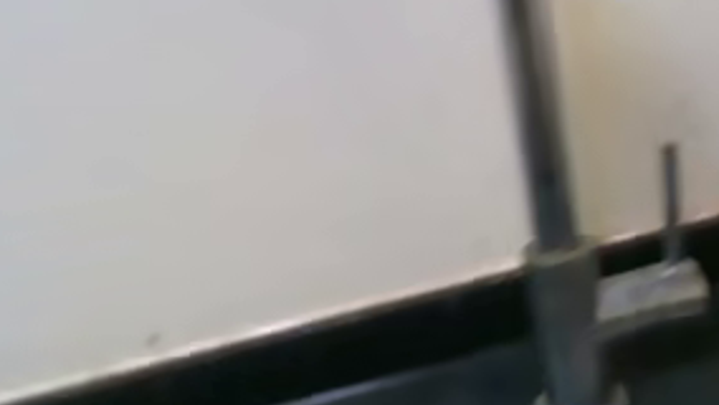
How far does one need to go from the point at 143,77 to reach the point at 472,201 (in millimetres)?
192

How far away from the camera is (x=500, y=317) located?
497mm

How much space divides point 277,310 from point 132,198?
0.102 metres

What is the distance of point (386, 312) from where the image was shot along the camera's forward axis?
49.3 cm

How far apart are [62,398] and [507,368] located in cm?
25.9

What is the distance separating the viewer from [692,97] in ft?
1.600

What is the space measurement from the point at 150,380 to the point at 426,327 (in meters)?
0.164

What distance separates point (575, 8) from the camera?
46.9cm

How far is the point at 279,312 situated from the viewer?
50.2 centimetres

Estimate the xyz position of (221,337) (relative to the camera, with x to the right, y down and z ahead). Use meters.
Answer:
(-0.080, 0.082, 0.503)

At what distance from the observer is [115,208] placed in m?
0.480

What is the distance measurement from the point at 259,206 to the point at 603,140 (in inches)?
8.11

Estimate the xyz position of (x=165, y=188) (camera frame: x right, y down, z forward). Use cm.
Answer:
(-10.4, -0.6, 47.9)

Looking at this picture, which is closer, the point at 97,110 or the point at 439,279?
the point at 97,110

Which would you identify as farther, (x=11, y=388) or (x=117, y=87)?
(x=11, y=388)

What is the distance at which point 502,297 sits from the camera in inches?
19.46

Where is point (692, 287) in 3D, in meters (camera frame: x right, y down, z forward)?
(0.169, 0.042, 0.401)

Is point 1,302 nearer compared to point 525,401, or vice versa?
point 525,401

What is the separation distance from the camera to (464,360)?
500mm

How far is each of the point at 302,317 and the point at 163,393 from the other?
0.092m

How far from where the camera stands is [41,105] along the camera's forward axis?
463mm
